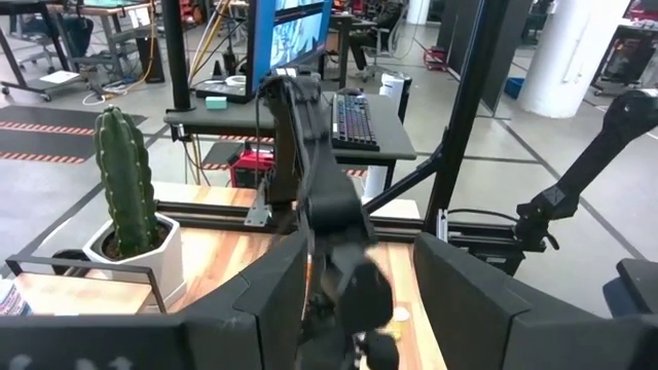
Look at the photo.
The surface at <473, 153> is how far from the camera?
=> 301 cm
The surface at <397, 118> is how far from the camera?
=> 128 cm
The surface at <180, 194> is how far from the camera?
=> 89 cm
The surface at <2, 115> is how far from the camera?
=> 300 cm
The surface at <125, 107> is how far from the camera?
=> 335 cm
The surface at <216, 68> is how far from the camera?
=> 128 cm
i need the depth for the surface at <595, 303>
=> 170 cm
How far do you reckon the surface at <216, 68> is from the surface at <2, 115>?
=> 308 cm
